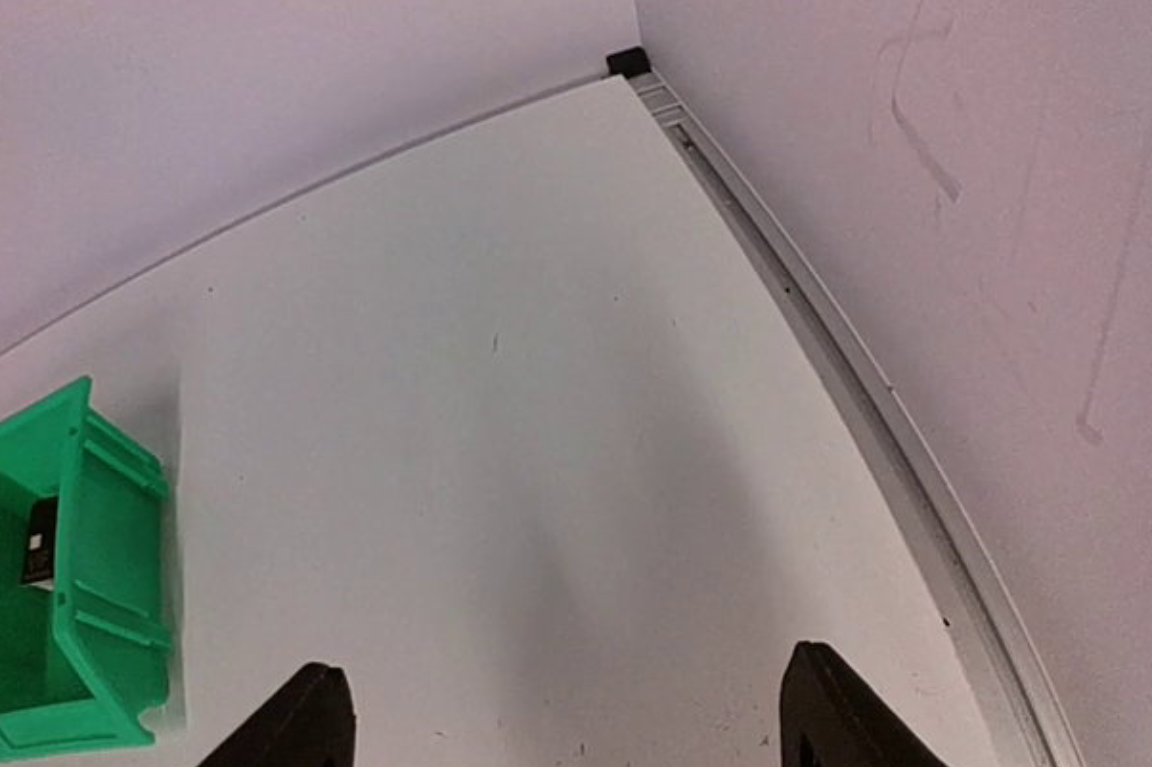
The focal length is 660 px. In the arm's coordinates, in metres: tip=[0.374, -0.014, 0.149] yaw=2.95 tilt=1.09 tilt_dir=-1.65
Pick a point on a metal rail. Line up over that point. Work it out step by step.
Metal rail: pixel (858, 381)
Where the gripper would land: (645, 736)
Error right in the picture ≈ 0.110 m
Error up in the picture ≈ 0.141 m
Picture right, in the arm's axes = (cos(yaw), sin(yaw)) = (cos(2.95), sin(2.95)) = (-0.982, 0.190)
Picture up, in the arm's axes = (-sin(yaw), cos(yaw)) = (-0.190, -0.982)
Move = error right × picture right + error up × picture up = 0.110 × (-0.982, 0.190) + 0.141 × (-0.190, -0.982) = (-0.135, -0.118) m
New position = tip + move = (0.374, -0.014) + (-0.135, -0.118) = (0.239, -0.132) m
Length of the move = √((-0.135)² + (-0.118)²) = 0.179 m
Already lined up (within 0.02 m)? 0.179 ≥ 0.02, so no
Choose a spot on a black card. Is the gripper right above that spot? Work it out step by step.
Black card: pixel (39, 540)
Where the gripper would land: (645, 736)
Error right in the picture ≈ -0.331 m
Error up in the picture ≈ 0.079 m
Picture right, in the arm's axes = (cos(yaw), sin(yaw)) = (cos(2.95), sin(2.95)) = (-0.982, 0.190)
Picture up, in the arm's axes = (-sin(yaw), cos(yaw)) = (-0.190, -0.982)
Move = error right × picture right + error up × picture up = -0.331 × (-0.982, 0.190) + 0.079 × (-0.190, -0.982) = (0.310, -0.140) m
New position = tip + move = (0.374, -0.014) + (0.310, -0.140) = (0.684, -0.154) m
Length of the move = √(0.310² + (-0.140)²) = 0.340 m
Lined up (within 0.02 m)? 0.340 ≥ 0.02, so no
